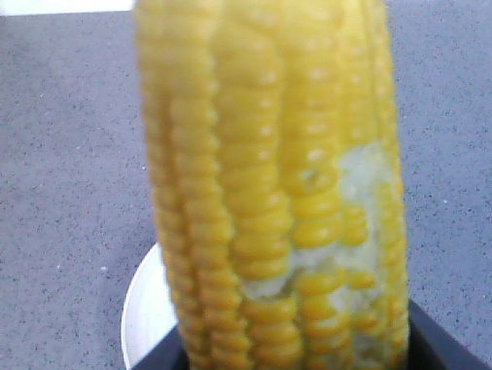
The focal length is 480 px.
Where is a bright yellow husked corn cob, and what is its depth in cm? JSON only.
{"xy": [268, 109], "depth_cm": 7.1}
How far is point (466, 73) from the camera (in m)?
0.516
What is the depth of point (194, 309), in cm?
8.5
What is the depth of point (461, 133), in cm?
48.3
